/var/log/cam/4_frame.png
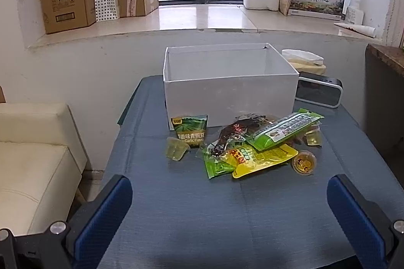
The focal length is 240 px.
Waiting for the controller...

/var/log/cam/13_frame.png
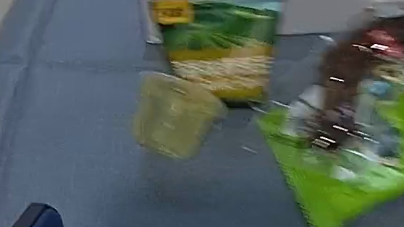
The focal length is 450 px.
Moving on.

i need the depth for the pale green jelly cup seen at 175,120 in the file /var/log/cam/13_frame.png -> 217 mm
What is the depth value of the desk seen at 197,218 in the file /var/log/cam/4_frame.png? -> 329 mm
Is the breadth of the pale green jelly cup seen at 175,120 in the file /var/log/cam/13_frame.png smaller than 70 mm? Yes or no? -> yes
